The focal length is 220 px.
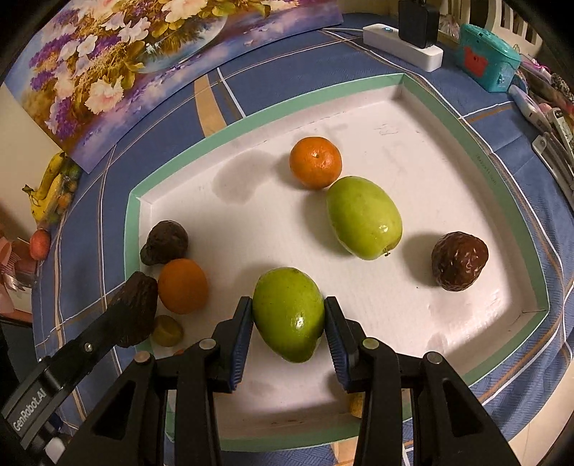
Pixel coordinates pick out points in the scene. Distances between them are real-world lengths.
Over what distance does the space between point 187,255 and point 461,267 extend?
186 millimetres

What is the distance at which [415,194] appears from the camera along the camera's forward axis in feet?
0.430

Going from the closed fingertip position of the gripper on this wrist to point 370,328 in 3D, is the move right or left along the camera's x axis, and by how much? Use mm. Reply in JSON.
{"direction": "right", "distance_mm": 49}

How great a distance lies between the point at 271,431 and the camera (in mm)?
112

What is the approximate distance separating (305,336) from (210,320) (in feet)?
0.262

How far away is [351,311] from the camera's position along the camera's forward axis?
0.123 m

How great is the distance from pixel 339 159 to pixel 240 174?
3.26 inches

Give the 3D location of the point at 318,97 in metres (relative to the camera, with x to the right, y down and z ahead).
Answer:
(0.027, -0.123, 0.150)

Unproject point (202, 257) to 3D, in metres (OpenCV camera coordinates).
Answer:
(-0.064, 0.008, 0.160)

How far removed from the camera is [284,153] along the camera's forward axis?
0.546ft

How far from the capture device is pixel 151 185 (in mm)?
175

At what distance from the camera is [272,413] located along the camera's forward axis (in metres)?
0.116

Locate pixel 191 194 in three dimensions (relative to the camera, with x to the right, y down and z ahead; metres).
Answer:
(-0.085, -0.046, 0.180)

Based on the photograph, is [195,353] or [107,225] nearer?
[195,353]

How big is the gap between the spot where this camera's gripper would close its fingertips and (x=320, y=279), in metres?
0.026

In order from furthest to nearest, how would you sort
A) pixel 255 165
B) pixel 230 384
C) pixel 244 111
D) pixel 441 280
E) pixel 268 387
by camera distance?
1. pixel 244 111
2. pixel 255 165
3. pixel 268 387
4. pixel 441 280
5. pixel 230 384

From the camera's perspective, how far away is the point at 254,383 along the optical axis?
0.125 meters

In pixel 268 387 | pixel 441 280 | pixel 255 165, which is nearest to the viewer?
pixel 441 280

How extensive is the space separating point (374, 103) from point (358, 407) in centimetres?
23.3

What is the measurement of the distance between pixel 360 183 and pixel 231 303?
0.363ft

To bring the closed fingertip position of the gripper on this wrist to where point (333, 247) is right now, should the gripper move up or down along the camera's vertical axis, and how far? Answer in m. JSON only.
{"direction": "up", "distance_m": 0.036}

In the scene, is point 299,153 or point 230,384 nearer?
point 230,384

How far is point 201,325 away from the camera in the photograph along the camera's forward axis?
5.71 inches

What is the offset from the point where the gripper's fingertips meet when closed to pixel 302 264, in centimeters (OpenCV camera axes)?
(1.0, -2.5, 0.9)

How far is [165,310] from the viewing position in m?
0.156

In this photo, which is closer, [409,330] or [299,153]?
[409,330]

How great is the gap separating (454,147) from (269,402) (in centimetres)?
23.3
